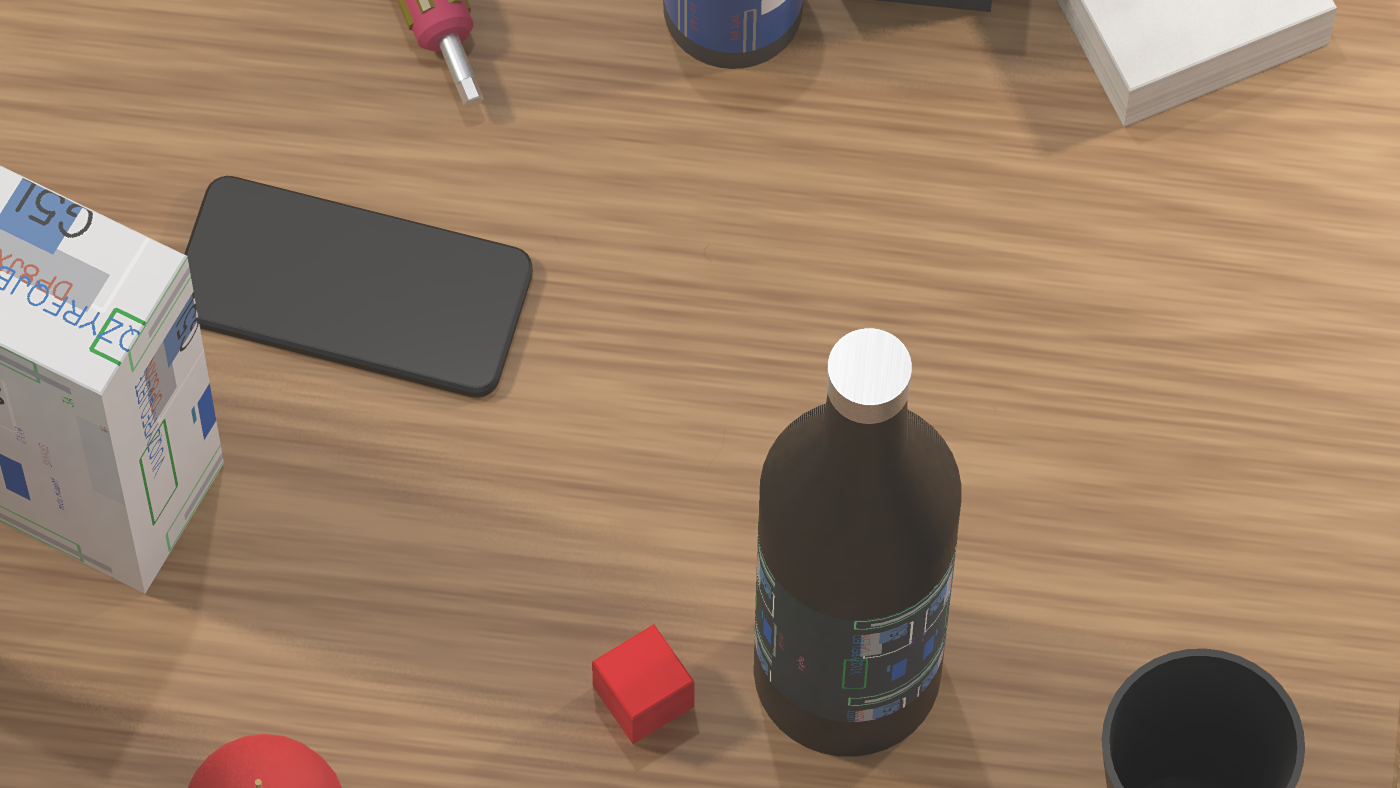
Q1. Distance, the phone at pixel (356, 286) to the cube at pixel (643, 684)?
A1. 22 centimeters

Q2. If I drew a straight line from the bottle at pixel (855, 558) to pixel (669, 395), how long would it be?
A2. 26 centimeters

Q3. Tell me if the bottle at pixel (855, 558) is beyond 100 centimeters from the camera. Reply YES or NO.
A3. YES

Q4. How far into the scene is the cube at pixel (643, 684), counting from the camera?
A4. 238 centimeters

Q5. Find the depth of pixel (1132, 90).
A5. 248 centimeters

Q6. How far from pixel (1257, 68) is pixel (1335, 334)?
A6. 12 centimeters

Q7. The phone at pixel (356, 286) is how far from the camera?
A7. 247 centimeters

